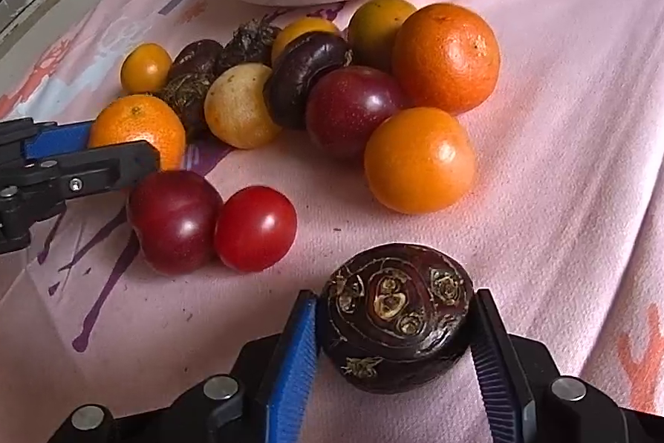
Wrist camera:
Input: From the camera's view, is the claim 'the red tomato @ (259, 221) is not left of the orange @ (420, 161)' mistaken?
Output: yes
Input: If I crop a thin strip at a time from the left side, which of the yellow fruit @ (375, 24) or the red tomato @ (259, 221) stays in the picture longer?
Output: the yellow fruit
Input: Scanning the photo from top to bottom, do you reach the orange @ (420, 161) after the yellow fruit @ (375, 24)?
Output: yes
